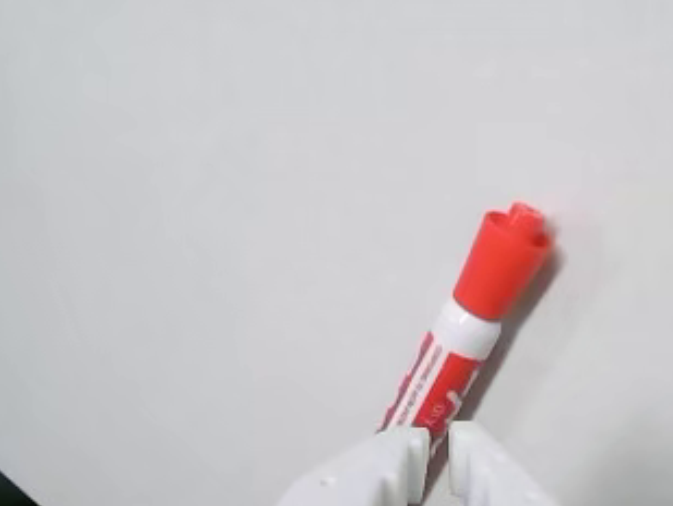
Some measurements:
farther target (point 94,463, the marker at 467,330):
point 94,463
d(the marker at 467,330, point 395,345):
3.9 cm
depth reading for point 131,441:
28.3 cm
